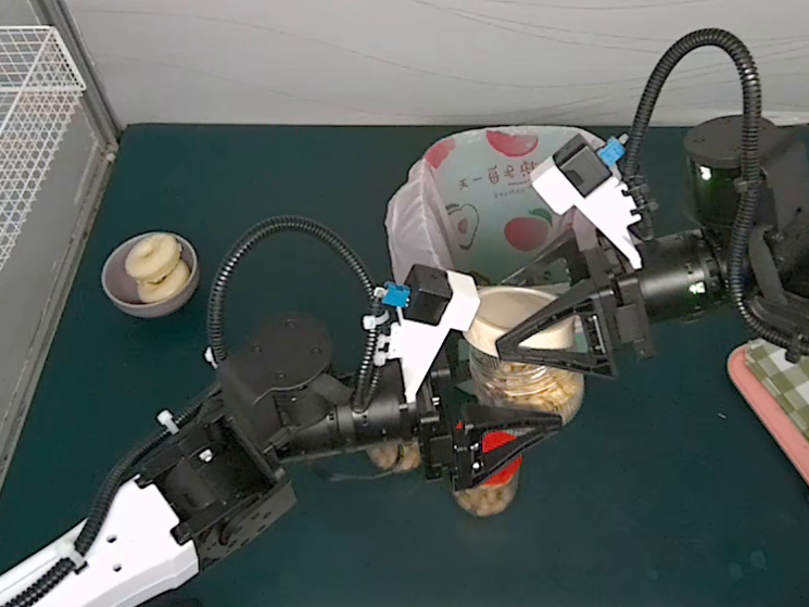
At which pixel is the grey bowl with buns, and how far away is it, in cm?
(148, 274), 98.3 cm
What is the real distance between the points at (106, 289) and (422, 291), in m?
0.605
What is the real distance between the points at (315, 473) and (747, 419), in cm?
55.7
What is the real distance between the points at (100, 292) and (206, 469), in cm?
52.3
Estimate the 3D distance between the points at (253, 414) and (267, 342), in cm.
4.6
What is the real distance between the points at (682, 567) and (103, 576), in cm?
59.3
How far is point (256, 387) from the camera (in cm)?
49.0
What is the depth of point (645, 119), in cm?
50.7
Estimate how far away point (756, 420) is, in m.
0.931
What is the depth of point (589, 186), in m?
0.526
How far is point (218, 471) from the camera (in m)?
0.527
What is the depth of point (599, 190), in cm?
52.6
